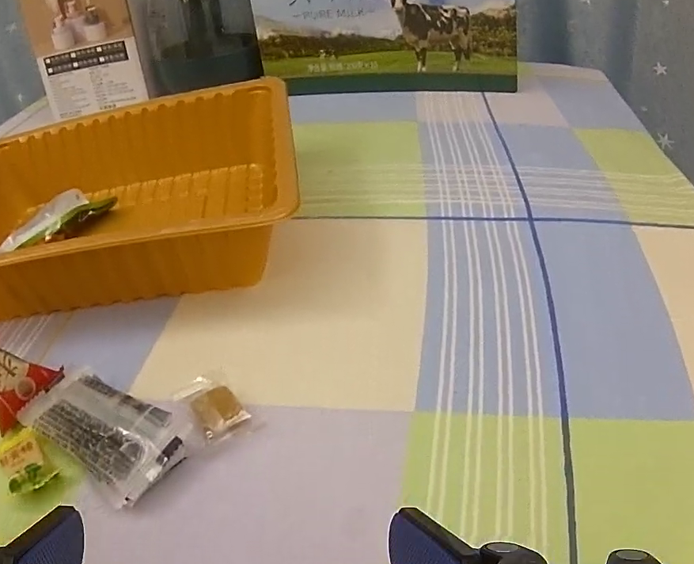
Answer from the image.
Next: the point at <246, 306> or the point at <133, 114>, which is closer to the camera? The point at <246, 306>
Which is closer to where the photo was taken from, the point at <354, 456> or the point at <374, 136>? The point at <354, 456>
the point at <319, 354> further than 20 centimeters from cam
True or false? True
How far is the point at <575, 316> from where the picture was taken (centimetres)? 31.7 centimeters
What depth would a depth sensor at the camera report for the point at <139, 355> (centimetres)? 31.4 centimeters
